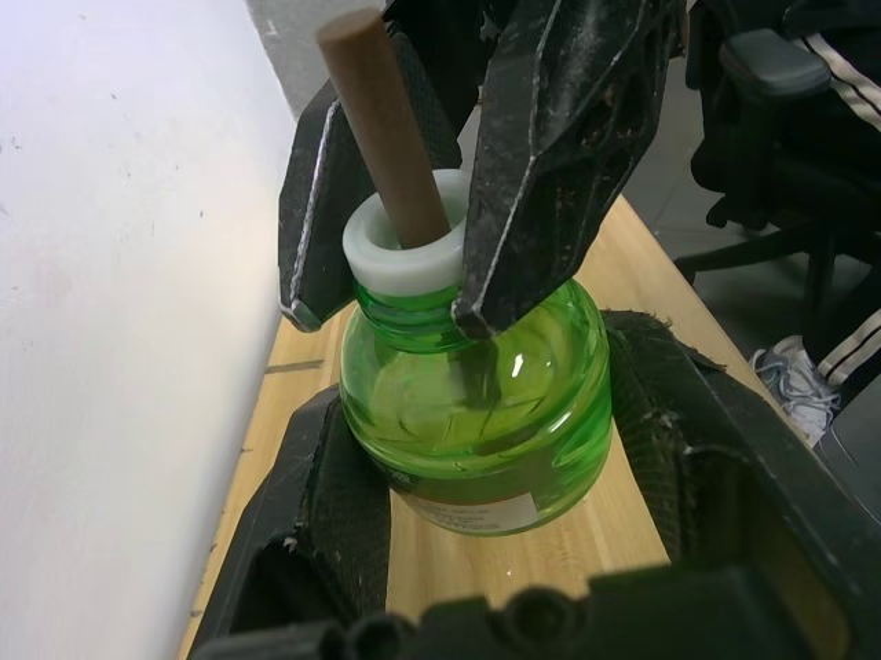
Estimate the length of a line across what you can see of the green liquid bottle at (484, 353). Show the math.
Actual size ≈ 3.9 cm
Edges: (343, 353), (607, 353)
Apparent size = 607 - 343 = 264 px
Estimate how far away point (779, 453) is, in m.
0.06
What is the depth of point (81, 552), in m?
0.25
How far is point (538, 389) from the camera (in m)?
0.07
